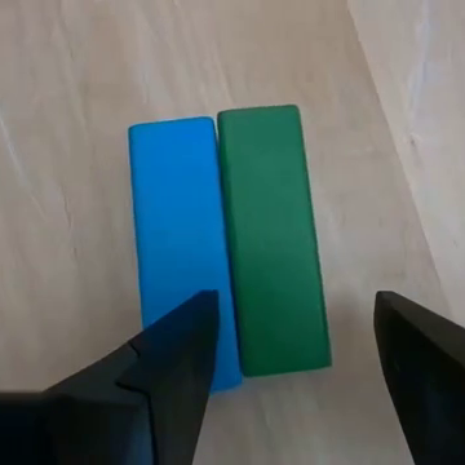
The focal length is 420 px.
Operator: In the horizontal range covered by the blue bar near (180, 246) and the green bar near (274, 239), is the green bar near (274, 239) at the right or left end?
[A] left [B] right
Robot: [B]
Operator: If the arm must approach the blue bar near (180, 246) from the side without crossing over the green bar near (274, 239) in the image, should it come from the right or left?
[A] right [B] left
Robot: [B]
